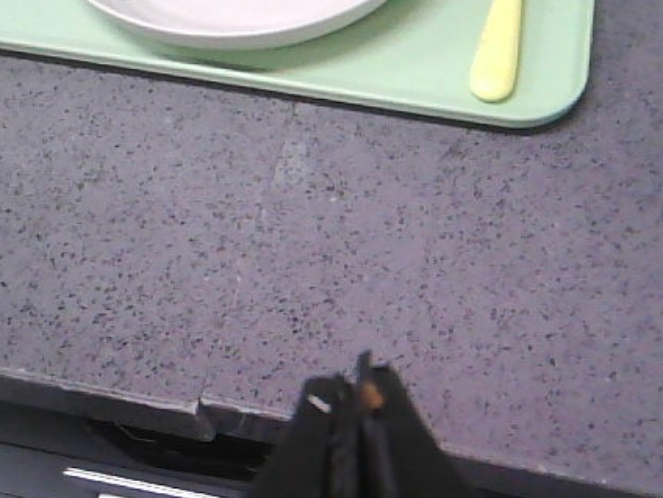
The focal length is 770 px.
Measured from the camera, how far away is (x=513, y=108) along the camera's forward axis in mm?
377

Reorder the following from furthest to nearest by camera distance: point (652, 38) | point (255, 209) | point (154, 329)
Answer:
point (652, 38)
point (255, 209)
point (154, 329)

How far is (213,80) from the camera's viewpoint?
39.3 cm

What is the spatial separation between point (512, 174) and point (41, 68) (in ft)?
0.832

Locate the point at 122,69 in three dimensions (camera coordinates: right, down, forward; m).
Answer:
(-0.111, -0.096, 0.410)

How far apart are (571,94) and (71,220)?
24.7 centimetres

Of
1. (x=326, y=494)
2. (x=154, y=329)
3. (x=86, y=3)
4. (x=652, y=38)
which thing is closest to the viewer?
(x=326, y=494)

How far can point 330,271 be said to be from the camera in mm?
340

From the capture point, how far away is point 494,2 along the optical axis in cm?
40.9

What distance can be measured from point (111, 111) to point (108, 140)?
1.8 cm

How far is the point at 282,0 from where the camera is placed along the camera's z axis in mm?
427

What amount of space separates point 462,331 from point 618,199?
100 millimetres

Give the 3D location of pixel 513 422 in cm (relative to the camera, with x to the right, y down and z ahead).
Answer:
(7.1, 6.7, 30.2)

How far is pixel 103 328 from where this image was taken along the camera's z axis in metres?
0.331

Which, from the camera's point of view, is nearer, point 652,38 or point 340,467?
point 340,467

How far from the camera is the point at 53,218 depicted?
362 millimetres

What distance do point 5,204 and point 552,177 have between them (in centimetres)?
25.8

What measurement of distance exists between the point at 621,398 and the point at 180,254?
195 mm

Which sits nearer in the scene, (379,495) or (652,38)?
(379,495)

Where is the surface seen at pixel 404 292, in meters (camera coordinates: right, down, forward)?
(0.031, 0.019, 0.333)

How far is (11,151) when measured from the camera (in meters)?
0.384

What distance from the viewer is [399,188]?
36.2 cm

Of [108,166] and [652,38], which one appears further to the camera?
[652,38]
